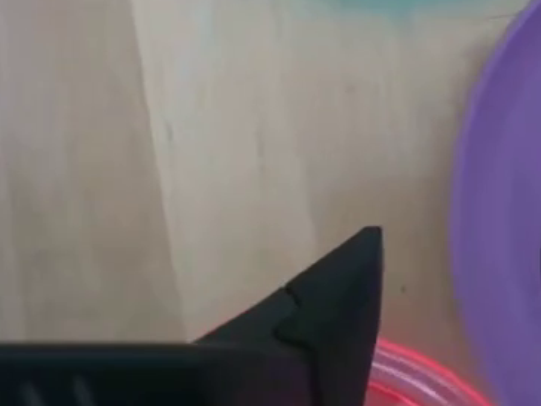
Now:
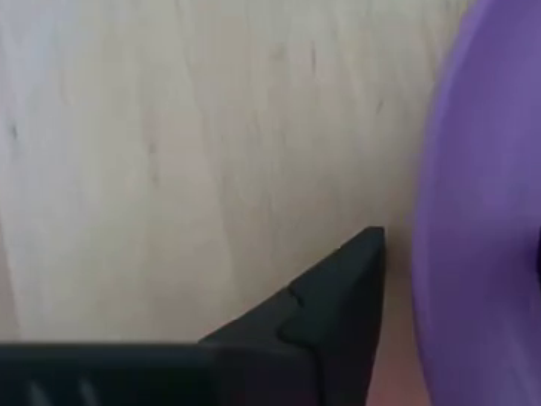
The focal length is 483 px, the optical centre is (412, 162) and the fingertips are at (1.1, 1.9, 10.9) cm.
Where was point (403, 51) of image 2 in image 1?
[438, 88]
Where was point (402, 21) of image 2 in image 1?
[436, 67]
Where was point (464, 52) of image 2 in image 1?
[478, 93]
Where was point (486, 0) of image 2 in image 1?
[494, 58]
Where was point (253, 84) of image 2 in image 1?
[332, 110]
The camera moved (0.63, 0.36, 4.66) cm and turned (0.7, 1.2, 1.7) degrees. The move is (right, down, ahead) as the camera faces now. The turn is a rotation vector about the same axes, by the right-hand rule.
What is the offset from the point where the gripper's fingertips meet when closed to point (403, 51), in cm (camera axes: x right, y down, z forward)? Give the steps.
In image 1: (438, 88)
Lens distortion: small
Corrected for the turn = (438, 88) rotated by (-0.7, -1.2, -1.7) degrees = (426, 94)
Disparity in y = 94 - 51 = 43 px
Pixels from centre = 94 - 162 = -68 px
Depth = (focal length * move down - pixels from centre * move ahead) / disparity = (483 * 0.36 - (-68) * 4.66) / 43 = (173.88 - (-316.88)) / 43 = 490.76 / 43 = 11.4 cm
Right of the camera = (x - centre x) * depth / focal length = (403 - 412) * 11.4 / 483 = -0.2 cm
Down from the camera = (y - centre y) * depth / focal length = (51 - 162) * 11.4 / 483 = -2.6 cm
Offset = (right, down, depth) - fingertips = (-0.2, -2.6, 11.4) - (1.1, 1.9, 10.9) = (-1.3, -4.5, 0.5) cm
Between the fingers? no
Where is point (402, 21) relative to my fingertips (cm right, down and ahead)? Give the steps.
In image 1: (436, 67)
Lens distortion: small
Corrected for the turn = (436, 67) rotated by (-0.7, -1.2, -1.7) degrees = (423, 73)
Disparity in y = 73 - 21 = 52 px
Pixels from centre = 73 - 162 = -89 px
Depth = (focal length * move down - pixels from centre * move ahead) / disparity = (483 * 0.36 - (-89) * 4.66) / 52 = (173.88 - (-414.74)) / 52 = 588.62 / 52 = 11.3 cm
Right of the camera = (x - centre x) * depth / focal length = (402 - 412) * 11.3 / 483 = -0.2 cm
Down from the camera = (y - centre y) * depth / focal length = (21 - 162) * 11.3 / 483 = -3.3 cm
Offset = (right, down, depth) - fingertips = (-0.2, -3.3, 11.3) - (1.1, 1.9, 10.9) = (-1.3, -5.2, 0.4) cm
Between the fingers? no
